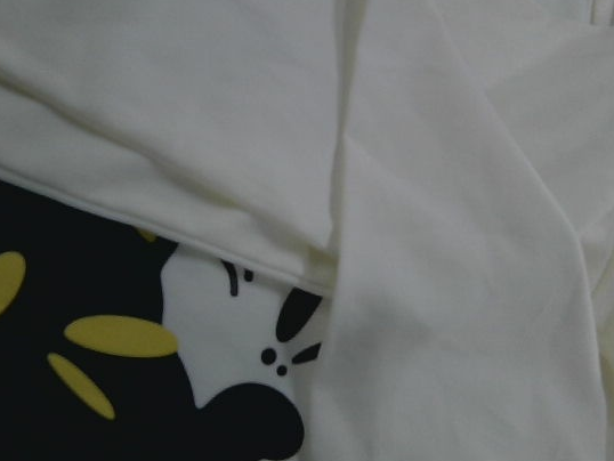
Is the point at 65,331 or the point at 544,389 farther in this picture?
the point at 544,389

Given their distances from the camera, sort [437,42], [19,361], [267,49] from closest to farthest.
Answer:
[19,361], [267,49], [437,42]

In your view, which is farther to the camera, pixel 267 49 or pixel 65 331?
pixel 267 49

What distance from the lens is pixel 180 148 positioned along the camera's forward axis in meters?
0.152

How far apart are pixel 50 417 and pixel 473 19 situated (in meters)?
0.205

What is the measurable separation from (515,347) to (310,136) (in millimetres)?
100

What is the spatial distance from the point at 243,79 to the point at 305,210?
0.046 m

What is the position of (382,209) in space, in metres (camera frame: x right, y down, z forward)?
(0.025, -0.007, 0.172)

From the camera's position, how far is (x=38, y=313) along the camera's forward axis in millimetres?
136

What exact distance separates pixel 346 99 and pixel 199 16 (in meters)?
0.054

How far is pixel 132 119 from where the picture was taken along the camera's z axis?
14.9 cm

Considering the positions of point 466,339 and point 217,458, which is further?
point 466,339

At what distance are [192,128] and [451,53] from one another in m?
0.107

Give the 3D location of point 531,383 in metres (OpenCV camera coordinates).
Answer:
(0.079, 0.054, 0.186)

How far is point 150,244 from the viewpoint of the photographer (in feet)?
0.489

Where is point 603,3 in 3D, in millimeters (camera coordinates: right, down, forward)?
(143, -110, 253)

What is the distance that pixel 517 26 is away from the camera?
22.5 cm

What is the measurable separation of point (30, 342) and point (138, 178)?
0.051m

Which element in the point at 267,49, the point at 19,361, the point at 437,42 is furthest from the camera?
the point at 437,42

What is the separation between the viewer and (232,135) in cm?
15.9

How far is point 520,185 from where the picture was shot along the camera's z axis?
18.0cm

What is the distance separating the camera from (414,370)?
0.169 m

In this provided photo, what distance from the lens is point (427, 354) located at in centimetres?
17.0
